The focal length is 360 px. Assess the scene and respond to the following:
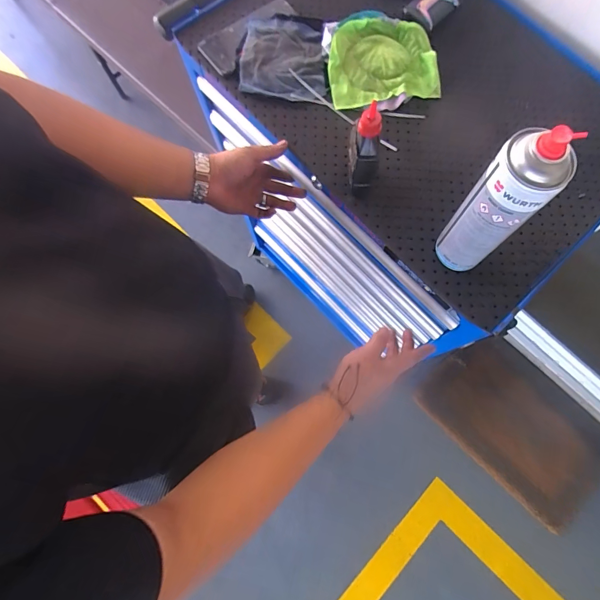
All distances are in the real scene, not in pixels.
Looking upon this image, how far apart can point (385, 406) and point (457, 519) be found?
0.466 meters

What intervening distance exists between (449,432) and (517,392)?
317 mm

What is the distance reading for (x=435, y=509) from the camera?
1.225 m

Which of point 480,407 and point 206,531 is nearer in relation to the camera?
point 206,531

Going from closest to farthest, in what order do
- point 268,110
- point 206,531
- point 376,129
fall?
point 206,531 < point 376,129 < point 268,110

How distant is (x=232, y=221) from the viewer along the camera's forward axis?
5.170 feet

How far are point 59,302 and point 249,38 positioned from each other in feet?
1.622

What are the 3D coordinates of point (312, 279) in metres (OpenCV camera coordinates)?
(0.047, -0.062, 1.133)

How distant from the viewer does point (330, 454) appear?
134.6 centimetres

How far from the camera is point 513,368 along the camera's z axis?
1329 millimetres

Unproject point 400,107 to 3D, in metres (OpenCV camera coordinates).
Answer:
(0.160, -0.297, 0.554)

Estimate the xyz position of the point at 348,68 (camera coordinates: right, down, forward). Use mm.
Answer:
(81, -368, 580)

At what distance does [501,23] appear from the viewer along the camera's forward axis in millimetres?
586

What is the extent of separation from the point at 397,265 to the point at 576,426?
125.9 cm

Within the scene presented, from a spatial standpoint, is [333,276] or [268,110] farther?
[333,276]

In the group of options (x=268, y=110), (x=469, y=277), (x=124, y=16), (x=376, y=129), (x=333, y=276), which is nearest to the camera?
(x=376, y=129)

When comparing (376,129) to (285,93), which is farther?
(285,93)

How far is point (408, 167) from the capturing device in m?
0.533

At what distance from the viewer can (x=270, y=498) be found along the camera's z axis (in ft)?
1.248

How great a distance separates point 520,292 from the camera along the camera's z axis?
464 mm

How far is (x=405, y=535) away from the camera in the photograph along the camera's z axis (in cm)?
121.1

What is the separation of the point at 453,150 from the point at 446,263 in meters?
0.190

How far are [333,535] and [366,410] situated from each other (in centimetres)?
44.8
